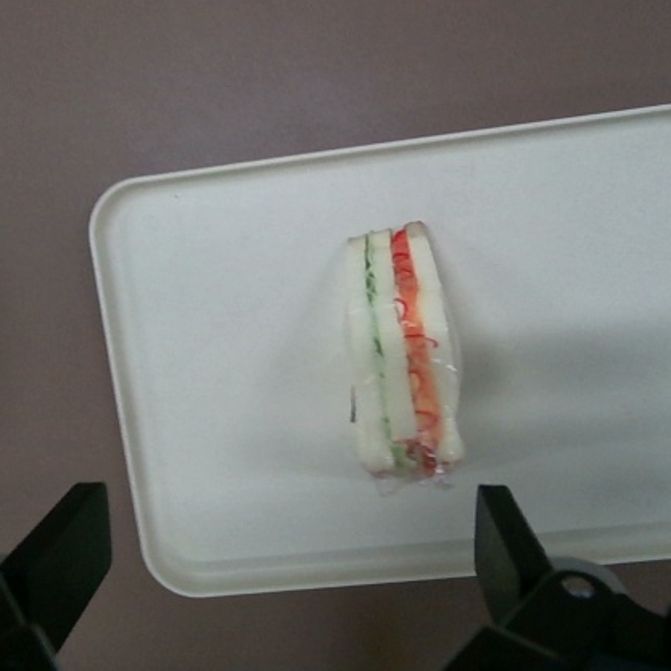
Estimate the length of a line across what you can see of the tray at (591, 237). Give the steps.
Physical size ≈ 26.8 cm
Edge pixels: (408, 141), (466, 575)
Size in pixels = √((466 - 408)² + (575 - 141)²) = 438 px
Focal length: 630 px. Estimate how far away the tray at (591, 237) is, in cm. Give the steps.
Depth = focal length × physical size / size in pixels = 630 × 26.8 / 438 = 38.5 cm
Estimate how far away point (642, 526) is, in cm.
37.8
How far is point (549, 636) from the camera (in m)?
0.090
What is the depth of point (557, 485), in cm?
37.9
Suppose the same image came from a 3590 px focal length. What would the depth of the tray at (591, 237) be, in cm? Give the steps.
Depth = focal length × physical size / size in pixels = 3590 × 26.8 / 438 = 219.7 cm
